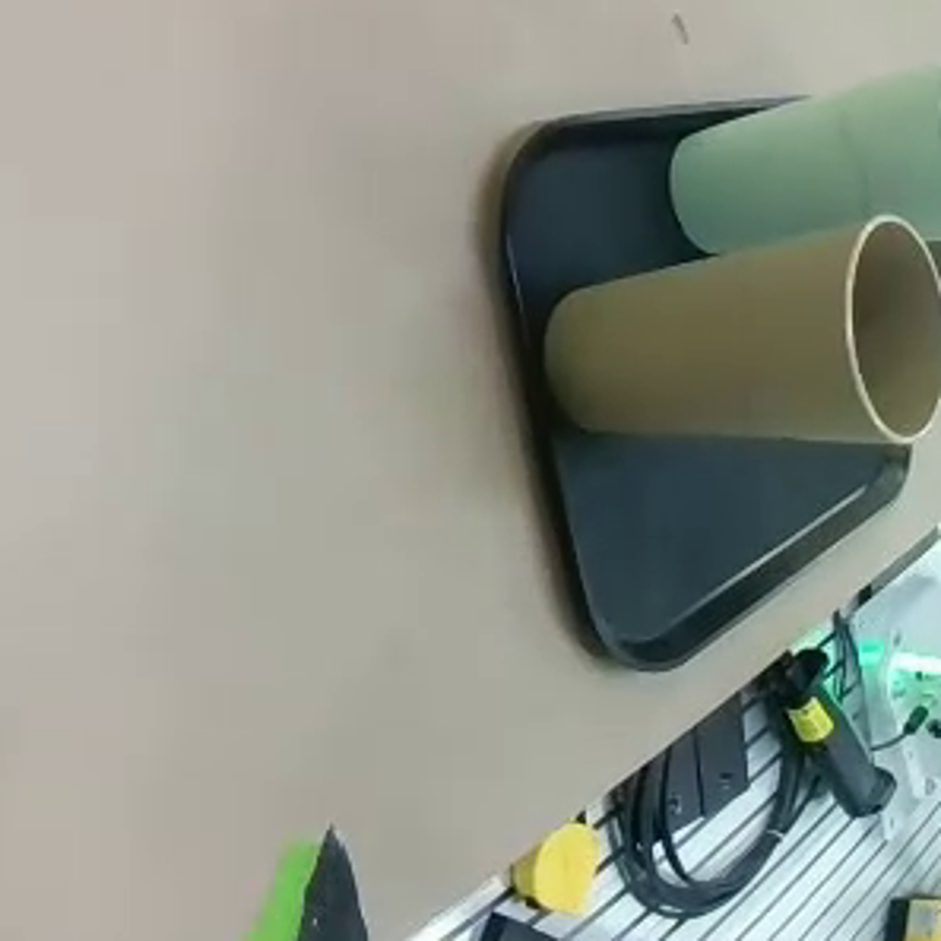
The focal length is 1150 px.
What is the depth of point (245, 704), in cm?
38.4
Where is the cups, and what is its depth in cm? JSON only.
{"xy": [758, 334], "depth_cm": 41.8}
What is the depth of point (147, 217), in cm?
36.1
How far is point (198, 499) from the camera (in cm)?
37.4
